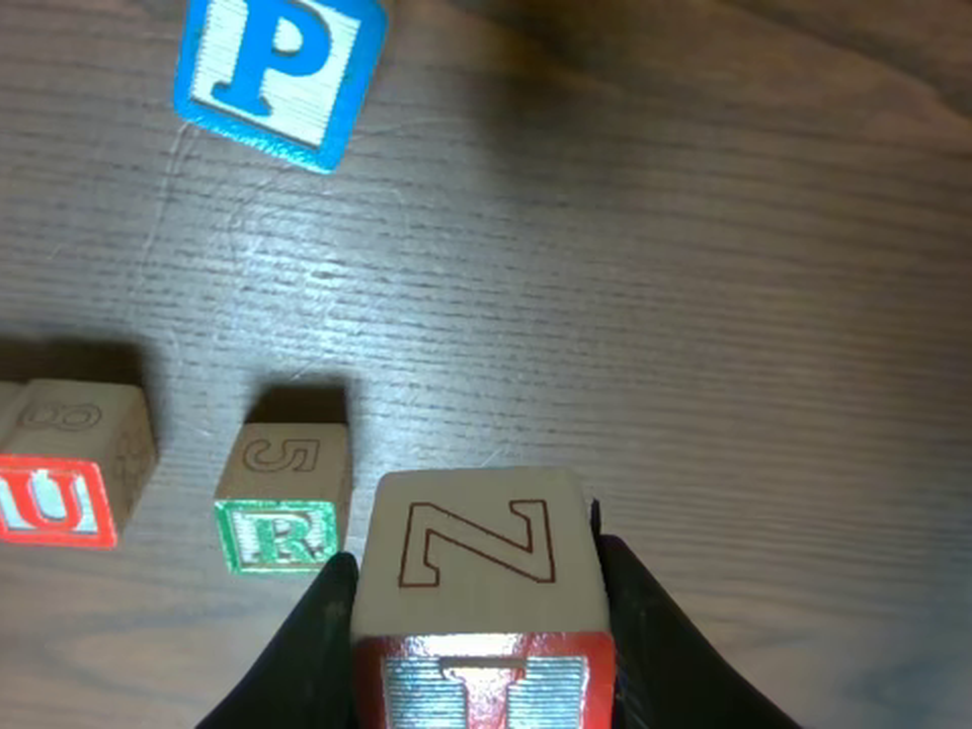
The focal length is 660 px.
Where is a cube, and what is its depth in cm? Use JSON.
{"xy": [288, 478], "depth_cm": 16.7}
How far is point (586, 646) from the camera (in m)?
0.07
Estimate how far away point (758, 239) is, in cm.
15.8
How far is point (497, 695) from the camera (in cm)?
7.5
